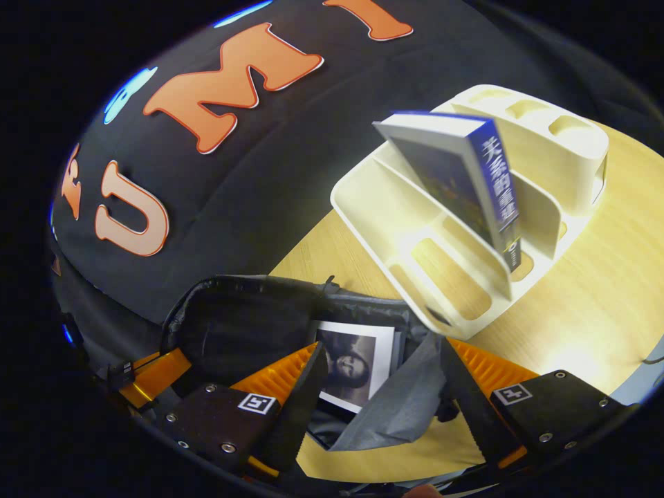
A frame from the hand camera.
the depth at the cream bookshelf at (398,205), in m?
0.335 metres
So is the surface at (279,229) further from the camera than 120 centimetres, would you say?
No
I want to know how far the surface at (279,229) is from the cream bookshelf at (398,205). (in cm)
42.7 centimetres
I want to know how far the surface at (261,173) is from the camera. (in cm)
52.8 centimetres
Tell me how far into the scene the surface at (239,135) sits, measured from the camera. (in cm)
41.8 centimetres
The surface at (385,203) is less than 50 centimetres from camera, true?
Yes
